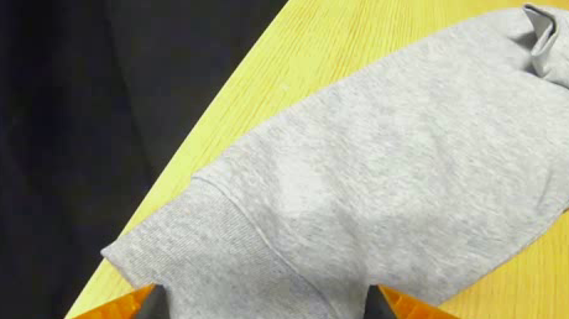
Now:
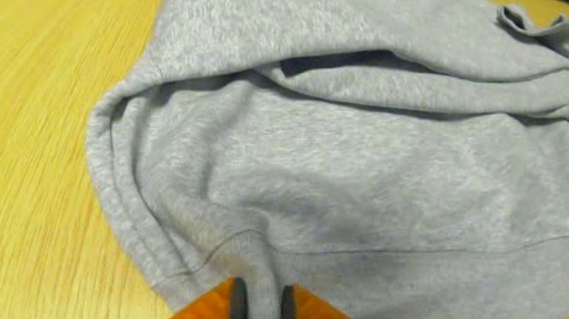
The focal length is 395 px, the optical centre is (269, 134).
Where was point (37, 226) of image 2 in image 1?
out of view
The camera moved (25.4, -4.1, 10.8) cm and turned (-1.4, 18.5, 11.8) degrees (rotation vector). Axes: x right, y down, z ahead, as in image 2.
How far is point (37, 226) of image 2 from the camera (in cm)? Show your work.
In image 1: out of view, so can't triangulate
Estimated depth ≈ 14.9 cm
